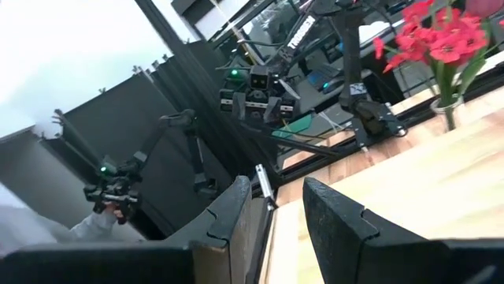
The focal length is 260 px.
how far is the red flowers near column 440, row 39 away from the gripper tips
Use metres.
0.368 m

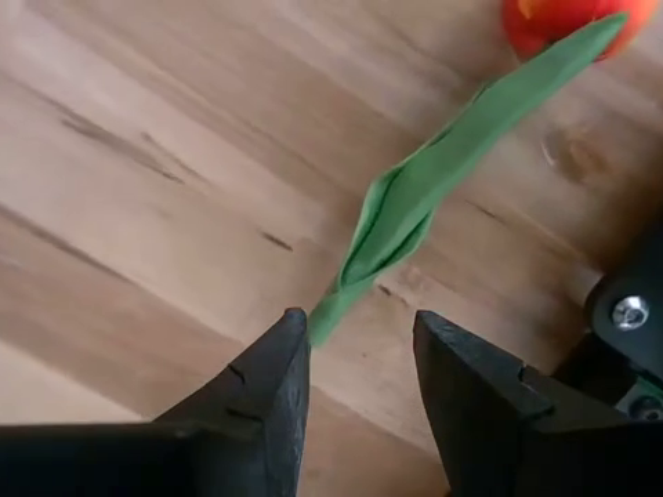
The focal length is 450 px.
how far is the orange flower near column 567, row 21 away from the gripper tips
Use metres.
0.084 m

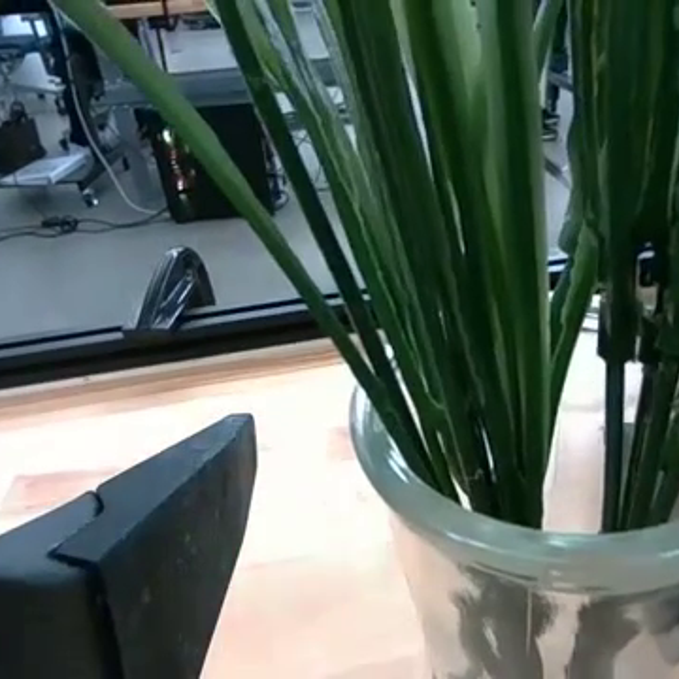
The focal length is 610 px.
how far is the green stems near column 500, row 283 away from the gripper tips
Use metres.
0.049 m

